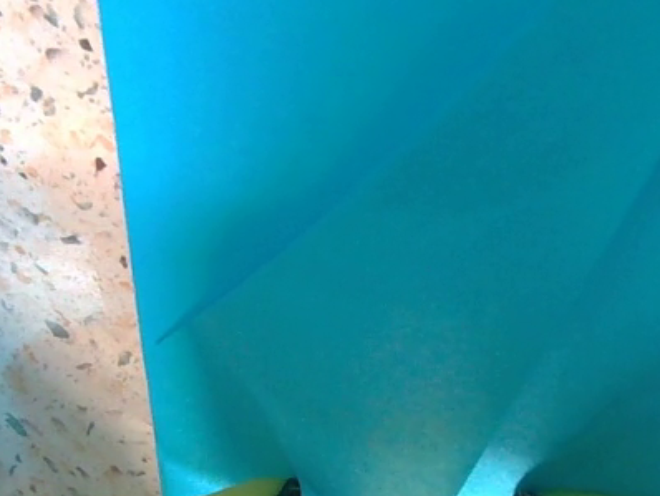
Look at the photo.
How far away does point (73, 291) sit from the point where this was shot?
10.5 cm.

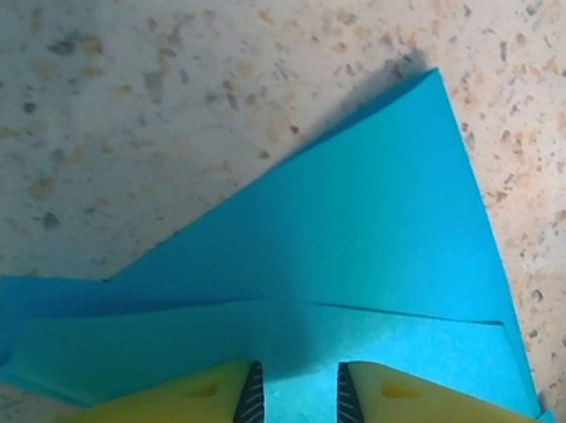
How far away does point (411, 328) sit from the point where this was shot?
10.9 cm.

